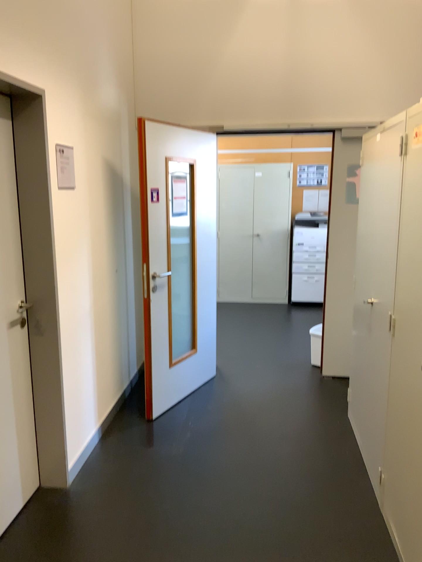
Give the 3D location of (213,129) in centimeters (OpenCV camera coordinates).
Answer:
(2, -113, 364)

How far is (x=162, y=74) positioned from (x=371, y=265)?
2333mm

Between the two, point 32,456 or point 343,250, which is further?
point 343,250

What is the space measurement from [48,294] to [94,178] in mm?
891

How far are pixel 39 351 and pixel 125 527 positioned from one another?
939 millimetres

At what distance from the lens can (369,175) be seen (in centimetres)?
252

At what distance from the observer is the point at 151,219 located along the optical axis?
307cm

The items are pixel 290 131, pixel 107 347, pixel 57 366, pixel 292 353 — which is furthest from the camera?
pixel 292 353

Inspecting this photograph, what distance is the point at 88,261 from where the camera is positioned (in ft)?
9.07

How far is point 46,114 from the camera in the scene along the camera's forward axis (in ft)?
7.12

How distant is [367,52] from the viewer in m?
3.49

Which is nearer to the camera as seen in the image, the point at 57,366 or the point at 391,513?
the point at 391,513

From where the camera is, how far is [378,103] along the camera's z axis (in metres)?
3.54

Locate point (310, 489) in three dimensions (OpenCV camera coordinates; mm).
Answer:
(528, 1139, 2475)

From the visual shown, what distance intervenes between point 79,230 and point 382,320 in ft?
5.50

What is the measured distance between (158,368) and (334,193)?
1.96m

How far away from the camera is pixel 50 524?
220 cm

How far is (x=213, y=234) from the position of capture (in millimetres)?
3781

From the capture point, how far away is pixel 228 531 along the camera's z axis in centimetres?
218

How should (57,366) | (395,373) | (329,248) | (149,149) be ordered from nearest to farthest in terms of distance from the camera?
(395,373) → (57,366) → (149,149) → (329,248)

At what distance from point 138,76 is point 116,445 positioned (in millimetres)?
2747

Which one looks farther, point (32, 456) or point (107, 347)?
point (107, 347)

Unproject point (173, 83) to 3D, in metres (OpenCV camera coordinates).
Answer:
(-0.29, -1.51, 3.69)
